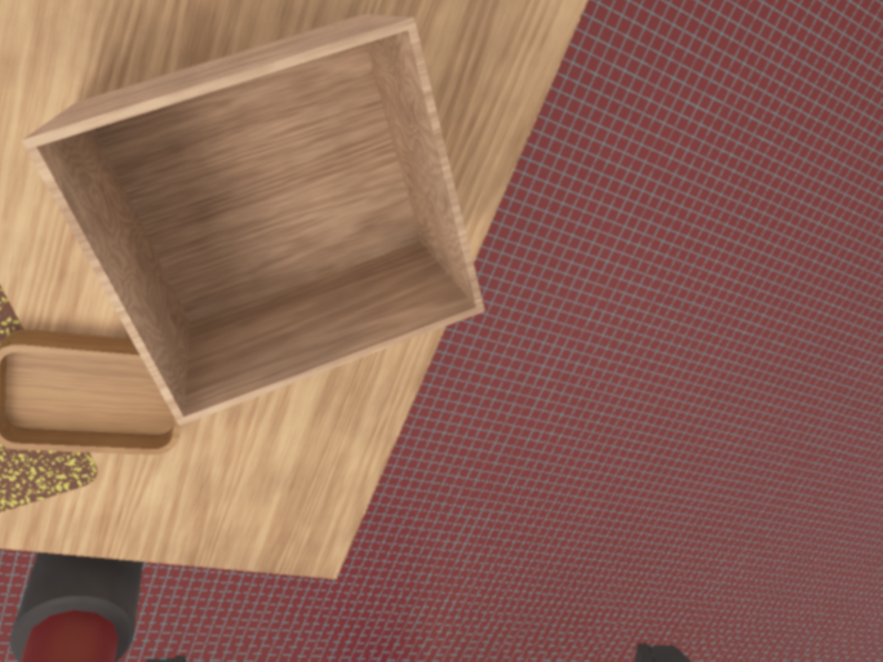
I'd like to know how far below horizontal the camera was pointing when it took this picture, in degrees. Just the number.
58

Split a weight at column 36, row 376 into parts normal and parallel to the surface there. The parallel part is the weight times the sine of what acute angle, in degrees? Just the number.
0

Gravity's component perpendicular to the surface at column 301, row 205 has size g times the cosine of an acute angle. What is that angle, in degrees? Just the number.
0

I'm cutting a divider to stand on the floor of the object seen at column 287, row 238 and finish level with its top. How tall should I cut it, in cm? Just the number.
12

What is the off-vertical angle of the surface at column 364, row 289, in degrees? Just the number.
0

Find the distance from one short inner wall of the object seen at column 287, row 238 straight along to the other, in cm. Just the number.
17

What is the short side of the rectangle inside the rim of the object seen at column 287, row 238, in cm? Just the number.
15

